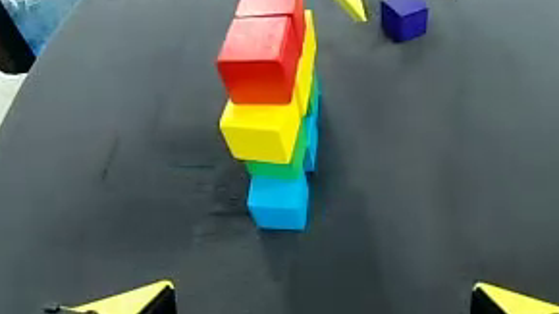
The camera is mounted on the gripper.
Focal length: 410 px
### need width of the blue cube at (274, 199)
3.5 centimeters

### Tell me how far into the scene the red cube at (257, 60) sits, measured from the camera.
17.4 centimeters

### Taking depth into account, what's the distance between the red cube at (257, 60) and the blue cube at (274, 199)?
8.9 centimeters

